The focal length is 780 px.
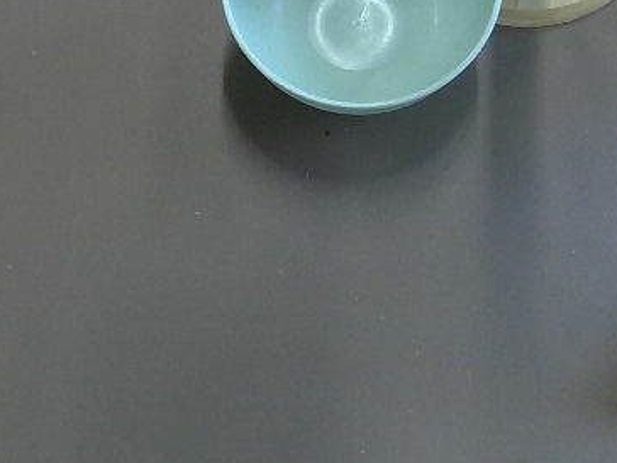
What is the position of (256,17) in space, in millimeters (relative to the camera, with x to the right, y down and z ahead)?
(-26, -109, 393)

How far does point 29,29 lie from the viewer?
43.1cm

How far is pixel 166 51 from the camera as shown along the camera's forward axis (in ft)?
1.40

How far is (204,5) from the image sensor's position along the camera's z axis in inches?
16.95

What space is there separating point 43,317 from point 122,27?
6.43 inches

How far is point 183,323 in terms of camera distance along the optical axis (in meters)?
0.40

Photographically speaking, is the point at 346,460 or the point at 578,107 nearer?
the point at 346,460

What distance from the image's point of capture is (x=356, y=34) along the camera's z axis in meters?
0.42

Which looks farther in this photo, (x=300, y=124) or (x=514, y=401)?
(x=300, y=124)

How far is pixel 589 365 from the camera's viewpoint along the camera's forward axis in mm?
392

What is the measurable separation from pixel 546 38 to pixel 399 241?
0.454 feet

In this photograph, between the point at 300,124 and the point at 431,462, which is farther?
the point at 300,124

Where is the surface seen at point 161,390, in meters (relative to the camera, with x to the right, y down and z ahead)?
(-0.073, 0.079, 0.397)

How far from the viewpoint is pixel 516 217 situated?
1.332ft

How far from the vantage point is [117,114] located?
0.42 meters

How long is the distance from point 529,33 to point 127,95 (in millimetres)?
222

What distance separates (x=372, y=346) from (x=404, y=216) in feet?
0.23

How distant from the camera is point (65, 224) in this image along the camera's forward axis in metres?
0.41

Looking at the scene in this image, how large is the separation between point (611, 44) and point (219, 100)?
0.21 metres

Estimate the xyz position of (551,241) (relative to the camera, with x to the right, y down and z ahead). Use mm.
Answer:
(124, 5, 403)

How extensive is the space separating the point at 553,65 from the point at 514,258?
108 millimetres
